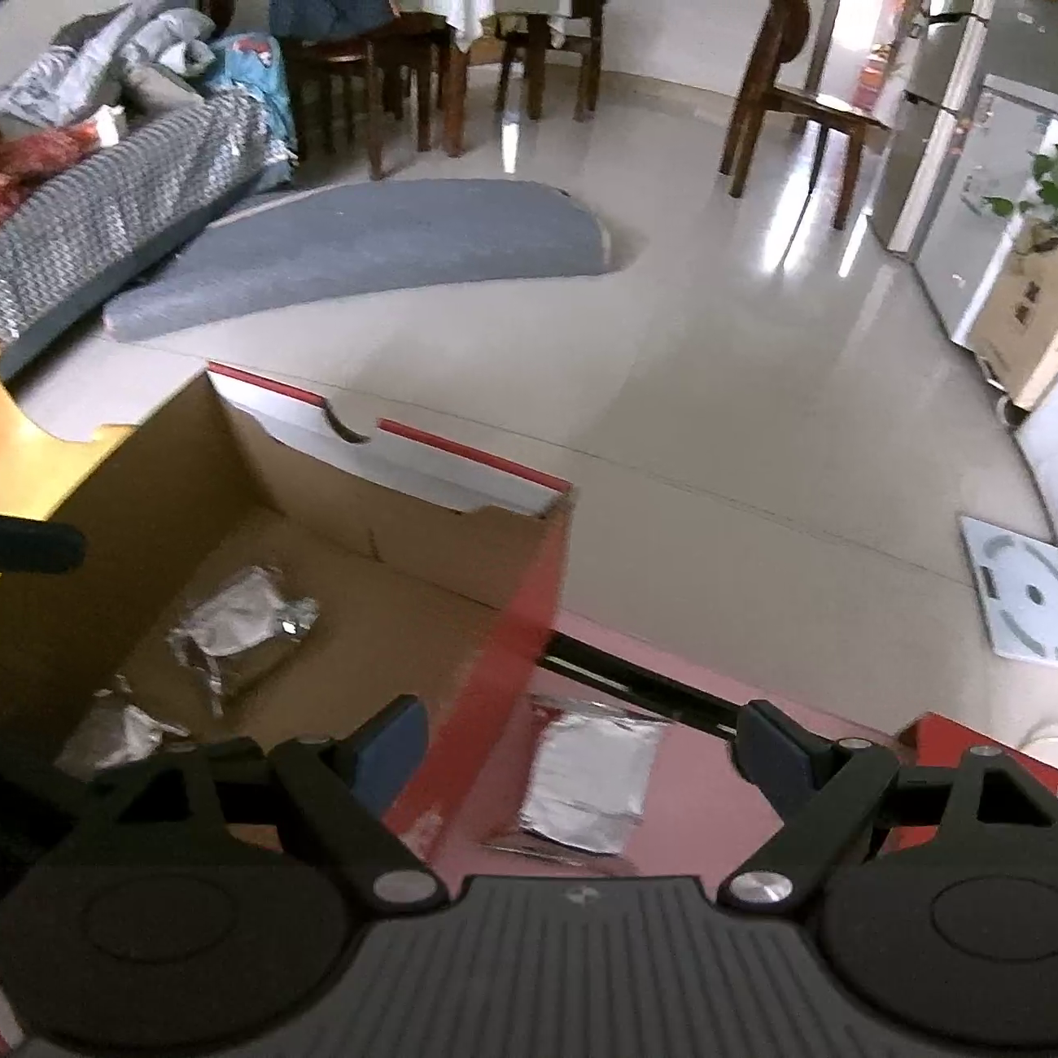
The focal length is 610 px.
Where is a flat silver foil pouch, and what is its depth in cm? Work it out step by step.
Position in the image: (592, 772)
Opposite edges: (532, 761), (645, 793)
Size in pixels = √((645 − 532)² + (793 − 761)²) = 117 px
Actual size ≈ 5.4 cm
Distance = focal length × actual size / size in pixels = 610 × 5.4 / 117 = 28.2 cm
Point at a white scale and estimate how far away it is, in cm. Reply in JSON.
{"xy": [1031, 602], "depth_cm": 73.3}
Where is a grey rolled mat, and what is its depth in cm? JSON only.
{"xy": [381, 243], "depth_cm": 97.4}
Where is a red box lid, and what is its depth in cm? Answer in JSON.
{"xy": [705, 798], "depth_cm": 28.8}
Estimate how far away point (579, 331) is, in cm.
99.7
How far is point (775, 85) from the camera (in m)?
1.36
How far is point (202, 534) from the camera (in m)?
0.33
